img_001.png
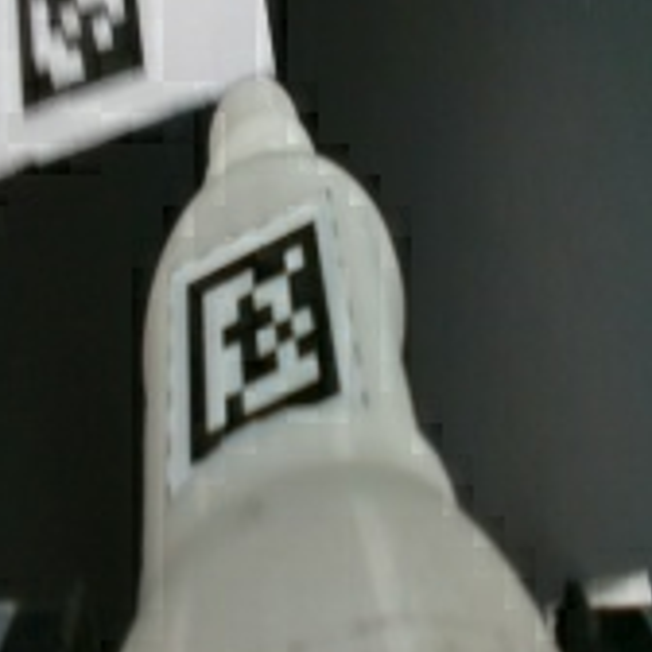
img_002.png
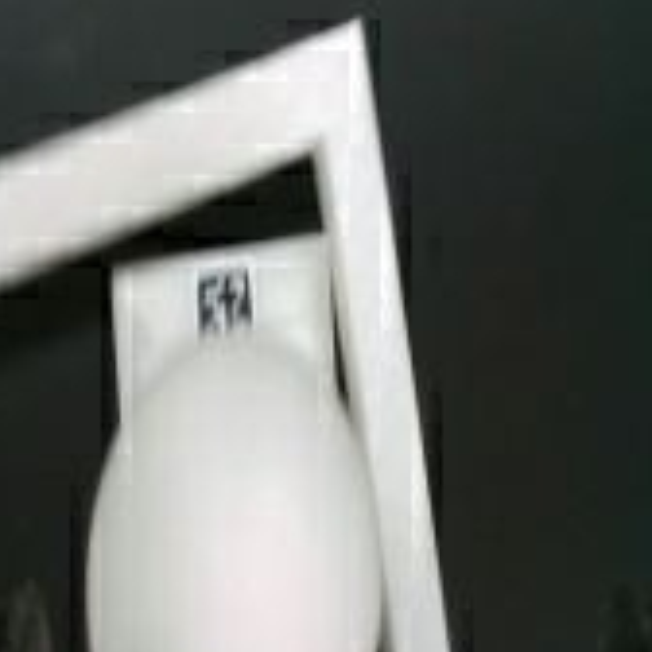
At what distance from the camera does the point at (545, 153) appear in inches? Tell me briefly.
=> Depth: 11 in.
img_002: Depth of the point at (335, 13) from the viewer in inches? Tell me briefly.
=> Estimated at 10 in.
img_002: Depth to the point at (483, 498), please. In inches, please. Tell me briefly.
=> Depth: 10 in.
